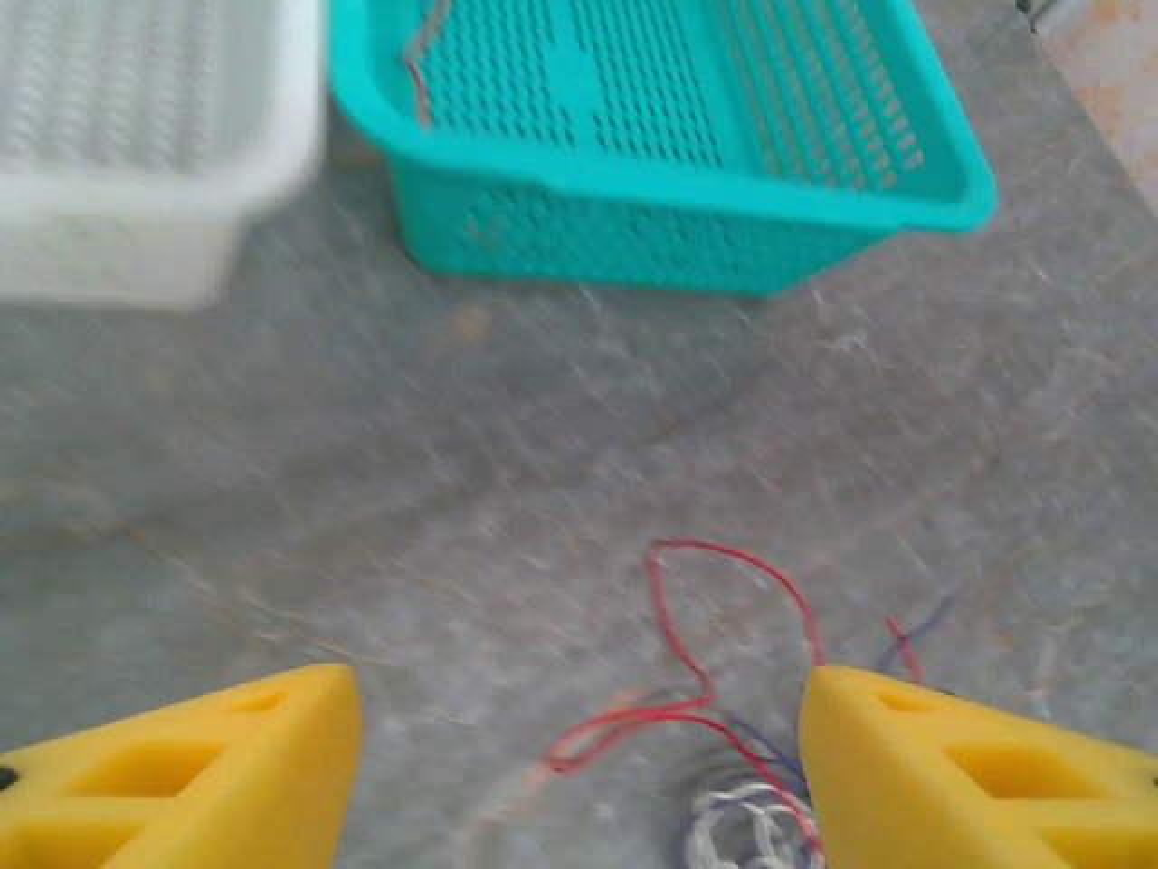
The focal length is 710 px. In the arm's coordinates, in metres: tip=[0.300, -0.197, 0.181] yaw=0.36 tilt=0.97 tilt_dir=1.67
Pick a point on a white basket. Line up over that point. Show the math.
White basket: pixel (163, 118)
Spot straight below the gripper: (412, 758)
Error right in the image ≈ -0.129 m
Error up in the image ≈ 0.243 m
Image right, in the arm's axes = (cos(yaw), sin(yaw)) = (cos(0.36), sin(0.36)) = (0.936, 0.352)
Image up, in the arm's axes = (-sin(yaw), cos(yaw)) = (-0.352, 0.936)
Move = error right × image right + error up × image up = -0.129 × (0.936, 0.352) + 0.243 × (-0.352, 0.936) = (-0.206, 0.182) m
New position = tip + move = (0.300, -0.197) + (-0.206, 0.182) = (0.094, -0.015) m
Length of the move = √((-0.206)² + 0.182²) = 0.275 m
Lined up already (within 0.02 m)? 0.275 ≥ 0.02, so no
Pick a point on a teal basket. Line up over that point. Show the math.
Teal basket: pixel (726, 145)
Spot straight below the gripper: (412, 758)
Error right in the image ≈ 0.145 m
Error up in the image ≈ 0.324 m
Image right, in the arm's axes = (cos(yaw), sin(yaw)) = (cos(0.36), sin(0.36)) = (0.936, 0.352)
Image up, in the arm's axes = (-sin(yaw), cos(yaw)) = (-0.352, 0.936)
Move = error right × image right + error up × image up = 0.145 × (0.936, 0.352) + 0.324 × (-0.352, 0.936) = (0.022, 0.354) m
New position = tip + move = (0.300, -0.197) + (0.022, 0.354) = (0.322, 0.157) m
Length of the move = √(0.022² + 0.354²) = 0.355 m
Lined up already (within 0.02 m)? 0.355 ≥ 0.02, so no
